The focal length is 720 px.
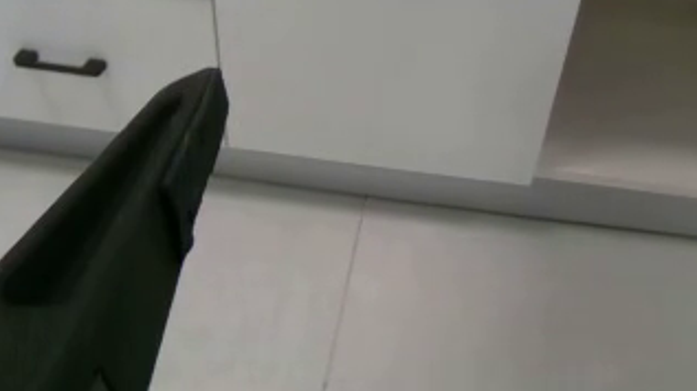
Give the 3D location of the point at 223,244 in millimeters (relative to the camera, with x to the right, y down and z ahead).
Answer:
(-150, 60, 942)

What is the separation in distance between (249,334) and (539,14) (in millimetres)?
481

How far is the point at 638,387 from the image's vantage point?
80.9 centimetres

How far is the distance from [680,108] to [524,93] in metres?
0.323

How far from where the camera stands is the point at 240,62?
2.720ft

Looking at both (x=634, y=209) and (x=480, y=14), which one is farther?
(x=634, y=209)

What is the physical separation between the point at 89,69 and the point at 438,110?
400 millimetres

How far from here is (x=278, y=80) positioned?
2.744ft

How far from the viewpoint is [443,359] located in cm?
83.7

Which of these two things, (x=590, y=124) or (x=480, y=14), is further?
(x=590, y=124)

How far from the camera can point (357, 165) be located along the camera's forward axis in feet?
3.131

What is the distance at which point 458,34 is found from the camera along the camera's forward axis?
2.456 feet

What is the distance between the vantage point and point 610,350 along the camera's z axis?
0.842 m

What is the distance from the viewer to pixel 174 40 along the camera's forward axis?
2.722ft

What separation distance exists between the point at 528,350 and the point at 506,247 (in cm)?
14.9

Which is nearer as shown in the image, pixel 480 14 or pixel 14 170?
pixel 480 14

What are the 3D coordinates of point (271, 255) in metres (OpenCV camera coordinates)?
(-0.090, 0.074, 0.932)

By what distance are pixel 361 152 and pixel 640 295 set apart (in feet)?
1.306

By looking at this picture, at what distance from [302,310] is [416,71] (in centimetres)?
31.2

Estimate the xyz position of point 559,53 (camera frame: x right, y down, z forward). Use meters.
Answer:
(0.226, -0.150, 0.738)

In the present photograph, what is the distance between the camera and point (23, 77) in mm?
910
